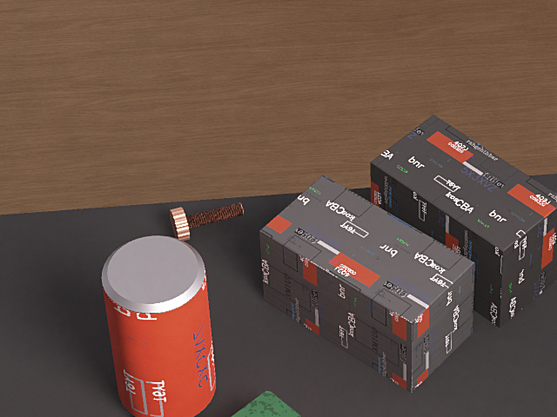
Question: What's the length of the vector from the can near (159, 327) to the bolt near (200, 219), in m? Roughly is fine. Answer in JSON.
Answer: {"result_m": 0.2}

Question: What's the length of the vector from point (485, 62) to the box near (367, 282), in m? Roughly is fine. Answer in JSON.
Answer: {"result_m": 1.6}

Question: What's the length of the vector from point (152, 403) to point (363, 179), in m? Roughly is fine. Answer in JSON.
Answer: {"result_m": 1.5}

